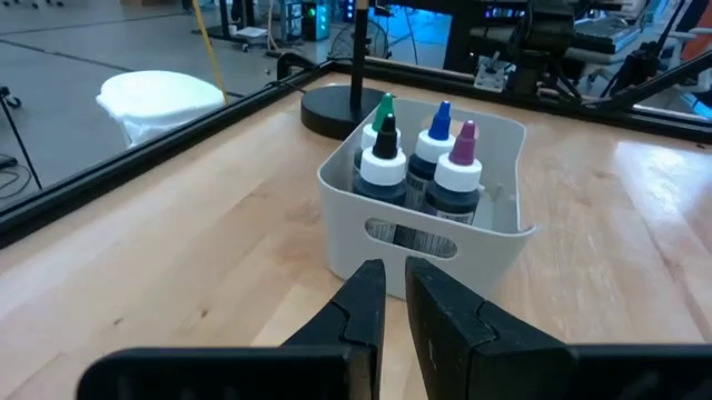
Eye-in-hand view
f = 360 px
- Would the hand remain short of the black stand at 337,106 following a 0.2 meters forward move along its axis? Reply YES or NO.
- YES
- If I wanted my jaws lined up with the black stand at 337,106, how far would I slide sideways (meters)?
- 0.041 meters left
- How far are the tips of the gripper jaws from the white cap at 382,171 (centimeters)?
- 11.6 centimeters
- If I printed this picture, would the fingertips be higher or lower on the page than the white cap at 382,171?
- lower
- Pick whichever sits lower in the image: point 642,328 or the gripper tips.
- point 642,328
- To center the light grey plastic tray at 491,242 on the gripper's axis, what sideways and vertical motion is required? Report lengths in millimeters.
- 64 millimeters right / 35 millimeters down
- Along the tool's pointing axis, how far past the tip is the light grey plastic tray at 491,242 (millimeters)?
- 87 millimeters
